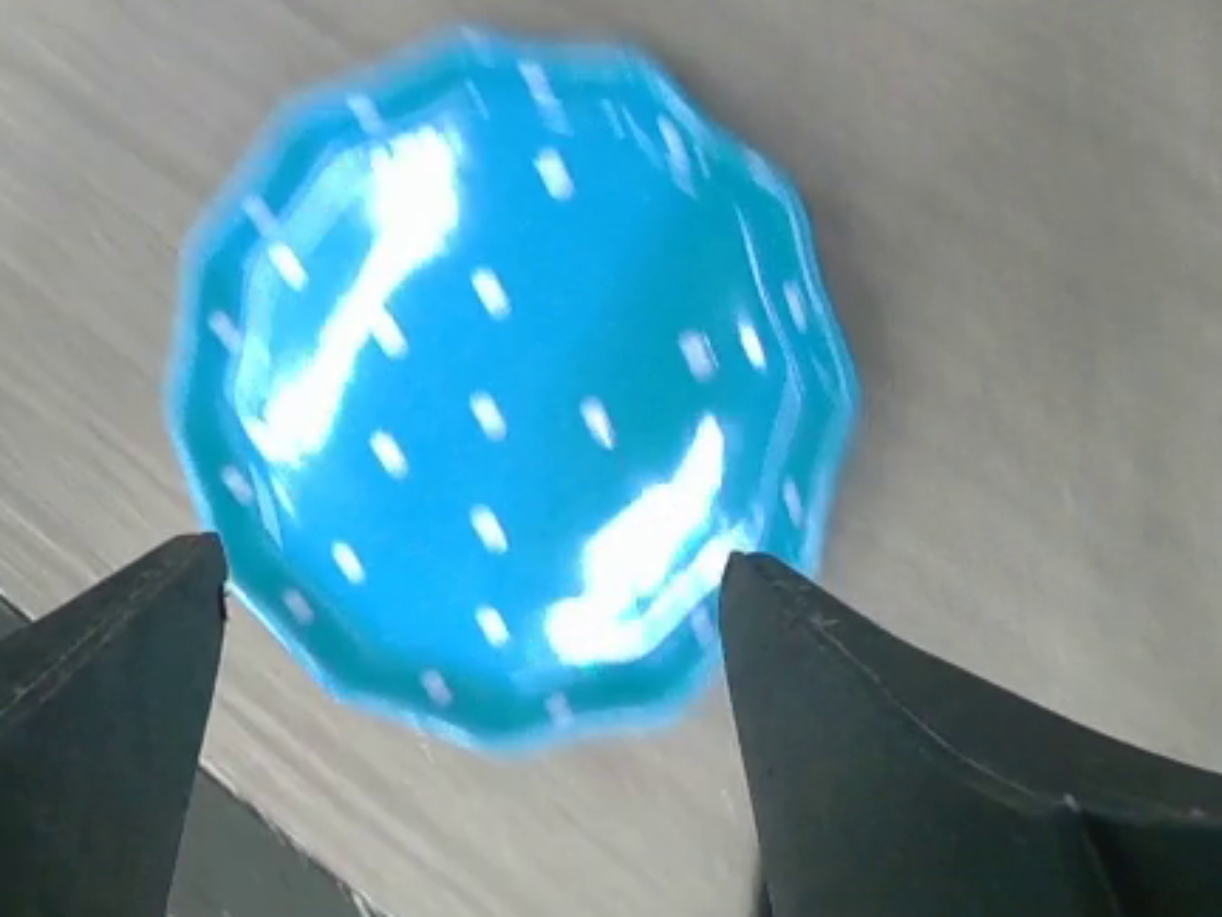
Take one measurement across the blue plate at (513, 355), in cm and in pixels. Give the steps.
True size: about 19.3 cm
Edge pixels: (275, 630), (736, 139)
Apparent size = sqrt((736 - 275)^2 + (630 - 139)^2) = 673 px
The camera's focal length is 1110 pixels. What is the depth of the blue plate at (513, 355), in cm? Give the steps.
Distance = focal length * true size / apparent size = 1110 * 19.3 / 673 = 31.8 cm
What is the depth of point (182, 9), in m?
0.349
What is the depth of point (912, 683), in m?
0.094
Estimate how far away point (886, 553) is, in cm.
30.3
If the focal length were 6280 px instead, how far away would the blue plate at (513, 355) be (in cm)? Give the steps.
Distance = focal length * true size / apparent size = 6280 * 19.3 / 673 = 180.1 cm
